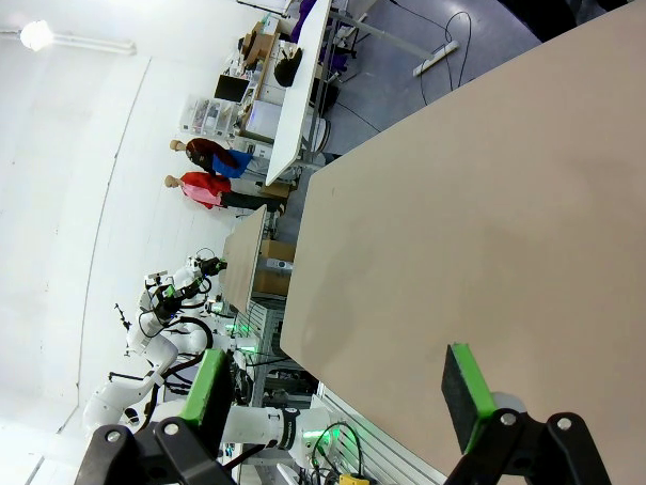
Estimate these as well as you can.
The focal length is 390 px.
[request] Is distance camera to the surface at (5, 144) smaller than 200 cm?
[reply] No.
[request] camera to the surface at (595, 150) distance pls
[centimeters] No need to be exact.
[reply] Approximately 35 cm.
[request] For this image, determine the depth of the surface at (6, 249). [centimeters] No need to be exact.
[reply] Approximately 393 cm.
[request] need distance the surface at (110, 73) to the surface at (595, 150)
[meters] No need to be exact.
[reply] Approximately 5.53 m.
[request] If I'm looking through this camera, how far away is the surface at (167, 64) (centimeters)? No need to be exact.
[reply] Approximately 459 cm.
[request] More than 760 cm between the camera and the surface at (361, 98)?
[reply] No.
